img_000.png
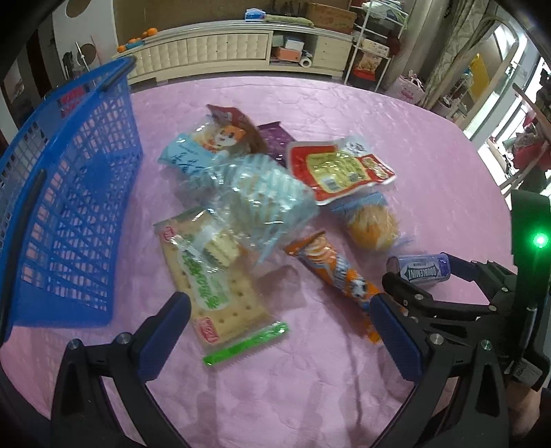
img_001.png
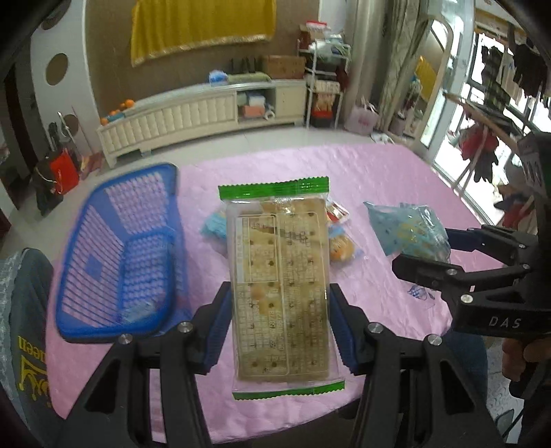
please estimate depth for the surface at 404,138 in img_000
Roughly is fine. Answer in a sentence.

Its depth is about 31 centimeters.

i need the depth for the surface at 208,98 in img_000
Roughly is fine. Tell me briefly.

29 centimeters or so.

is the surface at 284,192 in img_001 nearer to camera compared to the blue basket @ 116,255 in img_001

Yep.

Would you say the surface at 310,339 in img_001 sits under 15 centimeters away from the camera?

Yep.

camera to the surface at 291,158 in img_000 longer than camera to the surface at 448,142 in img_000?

Nope.

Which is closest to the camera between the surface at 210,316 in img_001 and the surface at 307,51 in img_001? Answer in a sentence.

The surface at 210,316 in img_001 is nearer the lens.

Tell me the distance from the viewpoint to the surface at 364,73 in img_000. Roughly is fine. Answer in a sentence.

The depth is 121 centimeters.

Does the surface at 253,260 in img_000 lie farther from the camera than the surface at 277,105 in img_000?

Nope.

